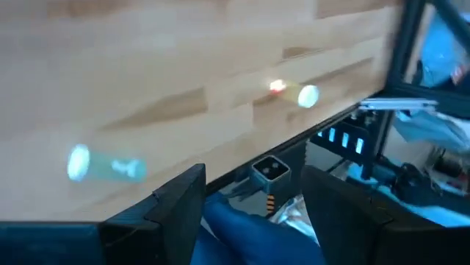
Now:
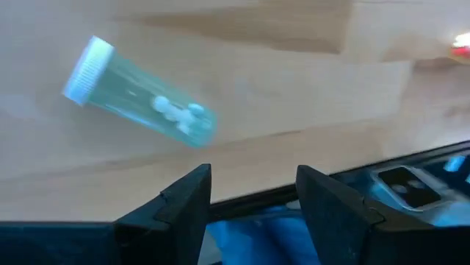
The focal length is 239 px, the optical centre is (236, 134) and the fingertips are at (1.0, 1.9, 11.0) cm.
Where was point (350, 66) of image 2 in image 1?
[215, 116]
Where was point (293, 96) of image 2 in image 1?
[188, 140]
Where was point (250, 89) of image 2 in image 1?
[162, 145]
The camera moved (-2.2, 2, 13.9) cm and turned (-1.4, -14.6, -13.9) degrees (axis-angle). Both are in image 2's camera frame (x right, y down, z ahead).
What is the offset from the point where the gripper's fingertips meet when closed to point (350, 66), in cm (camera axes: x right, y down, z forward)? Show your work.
Same point in image 1: (215, 116)
Lens distortion: small
Corrected for the turn = (215, 116) rotated by (1.4, 14.6, 13.9) degrees = (282, 113)
Shift in x = 282 − 350 = -68 px
Pixels from centre = 282 − 236 = 46 px
Depth = (focal length × move right − pixels from centre × move ahead) / shift = (239 × (-2.2) − 46 × 13.9) / (-68) = (-525.8 − 639.4) / (-68) = -1165.2 / (-68) = 17.1 cm
Right of the camera = (x − centre x) × depth / focal length = (350 − 236) × 17.1 / 239 = 8.2 cm
Down from the camera = (y − centre y) × depth / focal length = (66 − 134) × 17.1 / 239 = -4.9 cm
Offset = (right, down, depth) − fingertips = (8.2, -4.9, 17.1) − (1.0, 1.9, 11.0) = (7.2, -6.8, 6.1) cm
Between the fingers? no
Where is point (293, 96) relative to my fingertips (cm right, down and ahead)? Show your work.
Same point in image 1: (188, 140)
Lens distortion: small
Corrected for the turn = (188, 140) rotated by (1.4, 14.6, 13.9) degrees = (250, 130)
Shift in x = 250 − 293 = -43 px
Pixels from centre = 250 − 236 = 14 px
Depth = (focal length × move right − pixels from centre × move ahead) / shift = (239 × (-2.2) − 14 × 13.9) / (-43) = (-525.8 − 194.6) / (-43) = -720.4 / (-43) = 16.8 cm
Right of the camera = (x − centre x) × depth / focal length = (293 − 236) × 16.8 / 239 = 4.0 cm
Down from the camera = (y − centre y) × depth / focal length = (96 − 134) × 16.8 / 239 = -2.7 cm
Offset = (right, down, depth) − fingertips = (4.0, -2.7, 16.8) − (1.0, 1.9, 11.0) = (3.0, -4.6, 5.8) cm
Between the fingers? no
